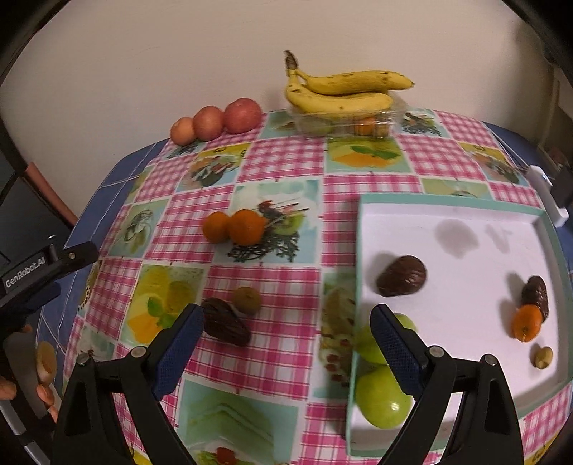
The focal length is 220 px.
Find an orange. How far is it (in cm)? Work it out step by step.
Location: (215, 225)
Edges: (215, 211), (215, 243)
Size in the image = 243 - 211 = 32 px
Real size ~ 3.5 cm
Distance = focal length * real size / size in the image = 220 * 3.5 / 32 = 24.1 cm
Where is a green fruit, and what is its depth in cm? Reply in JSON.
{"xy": [379, 396], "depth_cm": 10.7}
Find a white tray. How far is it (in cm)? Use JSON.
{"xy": [464, 284], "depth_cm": 15.5}
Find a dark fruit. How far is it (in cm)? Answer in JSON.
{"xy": [404, 275], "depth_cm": 15.3}
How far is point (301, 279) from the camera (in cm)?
20.5
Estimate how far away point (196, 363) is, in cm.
17.9
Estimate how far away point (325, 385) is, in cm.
15.0
